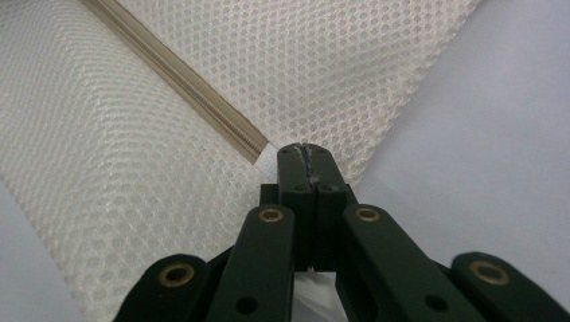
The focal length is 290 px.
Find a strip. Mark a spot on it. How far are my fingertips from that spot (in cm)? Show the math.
Where the fingertips would meet: at (307, 177), depth ≈ 11.2 cm
Strip: at (182, 83), depth ≈ 12.5 cm
Ahead = object depth - fingertip depth = 12.5 - 11.2 = 1.3 cm
Right of the fingertips ≈ -5.3 cm
Down from the fingertips ≈ -3.9 cm
Total distance = √(ahead² + right² + down²) = √(1.3² + (-5.3)² + (-3.9)²) = 6.7 cm
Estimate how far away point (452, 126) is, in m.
0.122
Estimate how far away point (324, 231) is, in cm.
7.3
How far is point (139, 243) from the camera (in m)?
0.085
